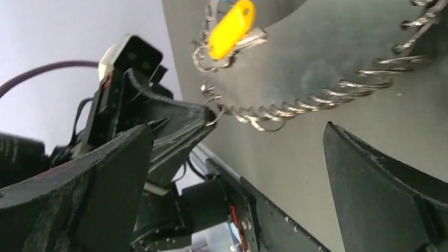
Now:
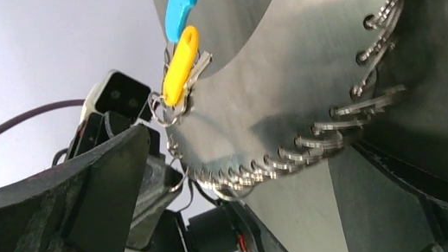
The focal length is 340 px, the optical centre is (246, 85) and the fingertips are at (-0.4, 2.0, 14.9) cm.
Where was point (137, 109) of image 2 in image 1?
[150, 71]
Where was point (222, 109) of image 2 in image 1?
[271, 59]
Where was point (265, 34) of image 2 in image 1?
[322, 0]
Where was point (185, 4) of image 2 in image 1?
out of view
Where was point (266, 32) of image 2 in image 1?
out of view
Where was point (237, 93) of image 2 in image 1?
[289, 47]
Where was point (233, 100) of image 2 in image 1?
[285, 52]
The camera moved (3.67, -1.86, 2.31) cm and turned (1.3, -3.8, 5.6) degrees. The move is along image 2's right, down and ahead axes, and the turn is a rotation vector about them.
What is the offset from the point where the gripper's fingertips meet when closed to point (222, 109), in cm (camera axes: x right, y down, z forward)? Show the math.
Match in image 1: (271, 59)
Lens distortion: small
With the camera's turn undone = (271, 59) rotated by (-1.3, 3.8, -5.6) degrees = (291, 63)
Parallax in x = 291 - 222 = 69 px
Pixels from centre = 291 - 246 = 45 px
Depth = (focal length × move right - pixels from centre × move ahead) / parallax = (340 × 3.67 - 45 × 2.31) / 69 = (1247.8 - 103.95) / 69 = 1143.85 / 69 = 16.6 cm
Right of the camera = (x - centre x) × depth / focal length = (222 - 246) × 16.6 / 340 = -1.2 cm
Down from the camera = (y - centre y) × depth / focal length = (109 - 85) × 16.6 / 340 = 1.2 cm
Offset = (right, down, depth) - fingertips = (-1.2, 1.2, 16.6) - (-0.4, 2.0, 14.9) = (-0.8, -0.8, 1.7) cm
Between the fingers? no
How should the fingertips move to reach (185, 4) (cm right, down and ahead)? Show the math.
Match in image 1: out of view, so can't triangulate
Depth by eye ≈ 18.1 cm
Right of the camera = (x - centre x) × depth / focal length = (185 - 246) × 18.1 / 340 = -3.2 cm
Down from the camera = (y - centre y) × depth / focal length = (4 - 85) × 18.1 / 340 = -4.3 cm
Offset = (right, down, depth) - fingertips = (-3.2, -4.3, 18.1) - (-0.4, 2.0, 14.9) = (-2.8, -6.3, 3.2) cm
Between the fingers? no
